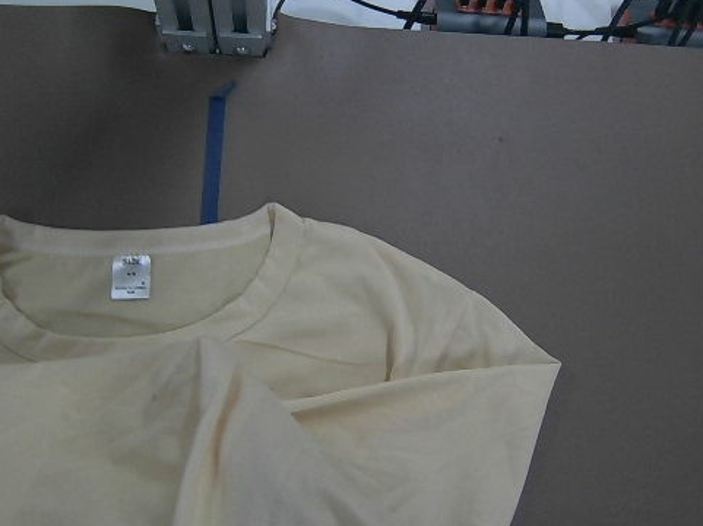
depth margin the spot at x=138, y=69 over the spot at x=56, y=501	9.0cm.
the spot at x=138, y=69 to the spot at x=91, y=143 straight line	5.7cm.
the spot at x=490, y=482 z distance from camera	38.9cm.
the spot at x=589, y=190 observed depth	44.2cm.
distance between the spot at x=589, y=190 and the spot at x=119, y=47	31.6cm.
the spot at x=91, y=143 depth from viewpoint	41.7cm.
Distance (the spot at x=278, y=439, the spot at x=56, y=501)	11.5cm.
the spot at x=119, y=47 vs the spot at x=278, y=439 nearer camera	The spot at x=278, y=439.
